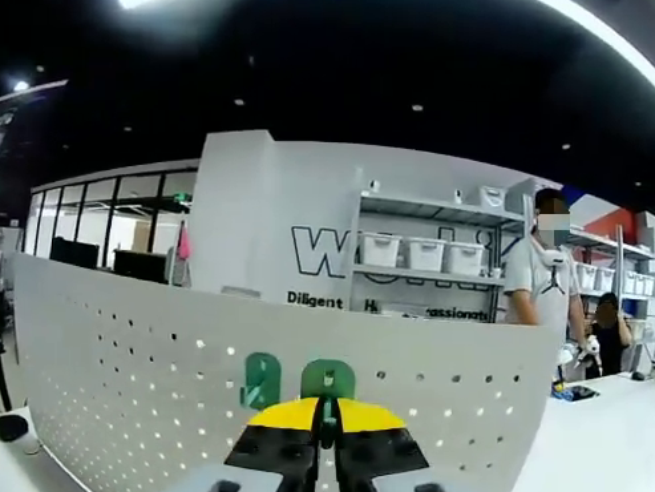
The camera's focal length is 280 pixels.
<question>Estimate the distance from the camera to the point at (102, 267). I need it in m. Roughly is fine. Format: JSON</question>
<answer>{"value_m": 3.2}</answer>
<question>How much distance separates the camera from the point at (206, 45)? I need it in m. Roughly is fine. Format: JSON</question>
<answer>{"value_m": 1.7}</answer>
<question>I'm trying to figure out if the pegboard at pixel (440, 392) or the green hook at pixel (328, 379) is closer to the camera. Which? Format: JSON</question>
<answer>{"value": "green hook"}</answer>
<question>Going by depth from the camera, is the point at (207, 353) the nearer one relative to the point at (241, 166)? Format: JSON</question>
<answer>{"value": true}</answer>
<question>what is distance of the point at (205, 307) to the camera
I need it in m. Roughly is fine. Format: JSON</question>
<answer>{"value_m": 0.2}</answer>
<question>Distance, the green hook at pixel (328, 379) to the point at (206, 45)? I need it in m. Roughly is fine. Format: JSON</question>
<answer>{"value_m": 2.5}</answer>
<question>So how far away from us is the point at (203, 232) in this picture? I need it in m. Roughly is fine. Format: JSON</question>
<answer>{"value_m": 2.6}</answer>
